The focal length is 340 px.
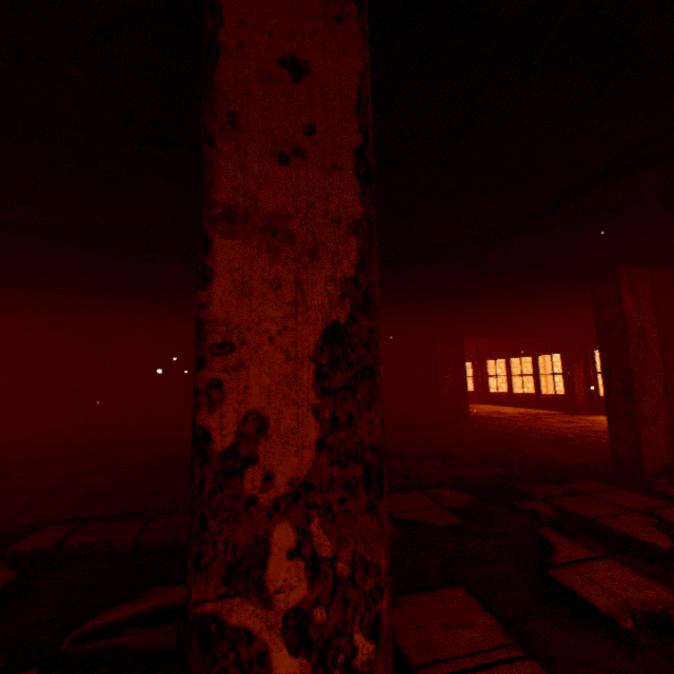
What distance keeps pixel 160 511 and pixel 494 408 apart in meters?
12.3

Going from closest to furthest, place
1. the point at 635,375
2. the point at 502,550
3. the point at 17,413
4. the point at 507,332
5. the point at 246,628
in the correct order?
the point at 246,628 → the point at 502,550 → the point at 635,375 → the point at 17,413 → the point at 507,332

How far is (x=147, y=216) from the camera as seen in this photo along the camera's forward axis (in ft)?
10.0

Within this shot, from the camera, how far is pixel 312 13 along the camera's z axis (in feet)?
2.75

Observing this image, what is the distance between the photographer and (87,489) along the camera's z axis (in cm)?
386

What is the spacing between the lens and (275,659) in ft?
2.08

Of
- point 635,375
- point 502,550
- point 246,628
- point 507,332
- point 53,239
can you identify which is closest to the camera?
point 246,628

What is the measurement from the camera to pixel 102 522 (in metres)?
2.97

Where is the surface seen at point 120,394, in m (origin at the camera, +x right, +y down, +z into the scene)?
(-4.79, 1.27, 7.46)

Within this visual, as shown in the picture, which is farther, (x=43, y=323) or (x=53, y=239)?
(x=43, y=323)

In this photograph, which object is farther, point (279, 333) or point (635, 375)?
point (635, 375)

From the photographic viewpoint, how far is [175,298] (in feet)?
19.3

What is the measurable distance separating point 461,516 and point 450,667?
1.97m

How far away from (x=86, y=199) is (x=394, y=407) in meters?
7.68

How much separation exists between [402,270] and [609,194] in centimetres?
230

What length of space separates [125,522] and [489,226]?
4.44 metres

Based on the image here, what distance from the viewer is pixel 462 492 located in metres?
3.60

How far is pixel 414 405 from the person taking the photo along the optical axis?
9.02 metres

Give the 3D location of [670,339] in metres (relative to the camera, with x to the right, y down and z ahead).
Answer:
(4.64, 0.04, 4.69)

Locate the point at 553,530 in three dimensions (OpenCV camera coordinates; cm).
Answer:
(171, 153, 267)

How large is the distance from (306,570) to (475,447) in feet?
18.8

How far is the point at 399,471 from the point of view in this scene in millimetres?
4301

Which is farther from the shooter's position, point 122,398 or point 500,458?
point 122,398
